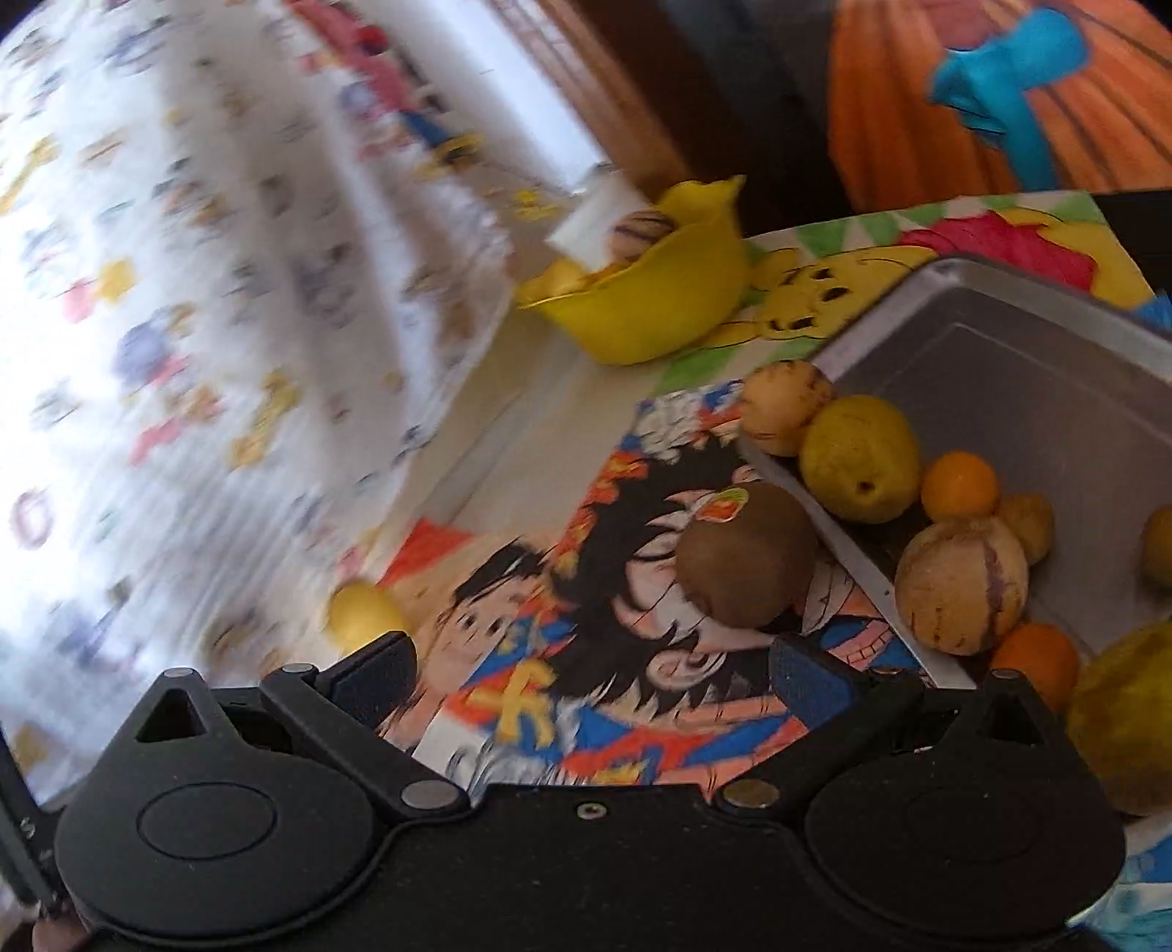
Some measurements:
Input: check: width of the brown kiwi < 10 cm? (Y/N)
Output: Y
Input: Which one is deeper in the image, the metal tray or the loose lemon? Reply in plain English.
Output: Looks like the loose lemon.
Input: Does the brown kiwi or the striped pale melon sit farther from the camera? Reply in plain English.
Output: The brown kiwi, I'd say.
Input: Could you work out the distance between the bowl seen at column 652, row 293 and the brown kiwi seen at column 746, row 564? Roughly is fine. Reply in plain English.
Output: About 25 cm apart.
